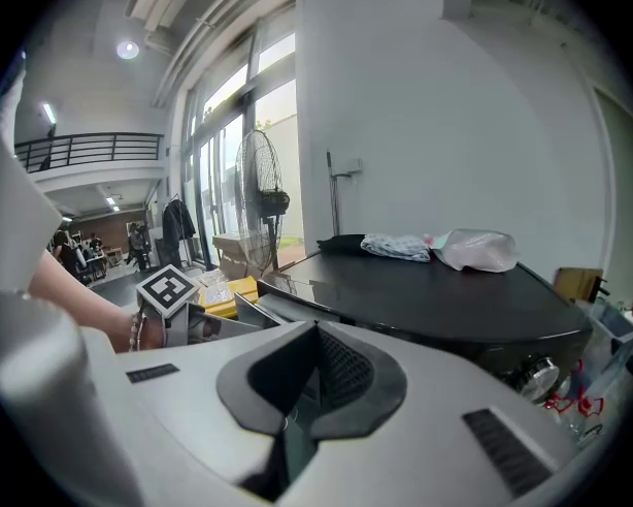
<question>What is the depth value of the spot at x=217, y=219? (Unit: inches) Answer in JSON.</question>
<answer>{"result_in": 89.0}</answer>
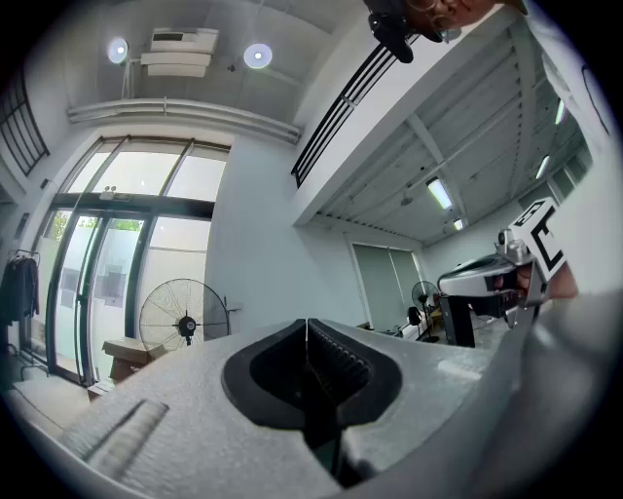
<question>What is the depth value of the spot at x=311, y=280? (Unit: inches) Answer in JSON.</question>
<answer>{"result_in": 80.8}</answer>
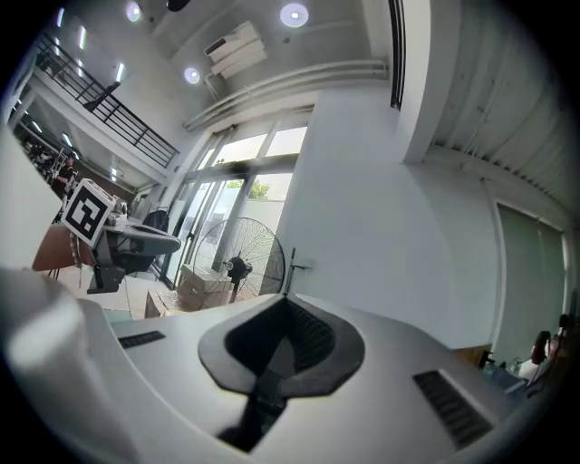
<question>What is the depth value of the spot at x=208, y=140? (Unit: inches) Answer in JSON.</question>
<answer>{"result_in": 156.0}</answer>
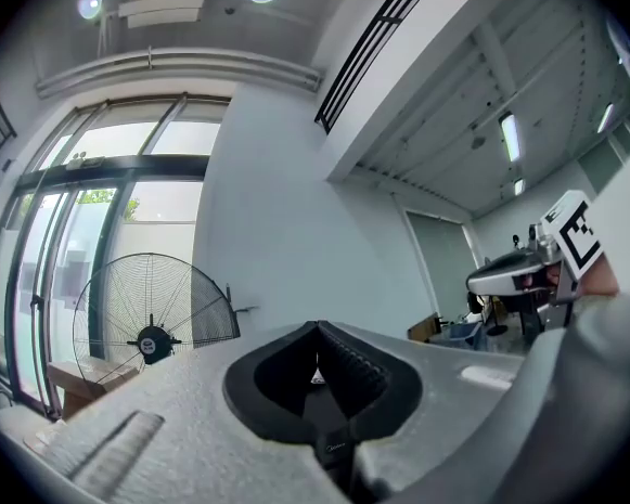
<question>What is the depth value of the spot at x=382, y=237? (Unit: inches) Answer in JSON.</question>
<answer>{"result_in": 67.9}</answer>
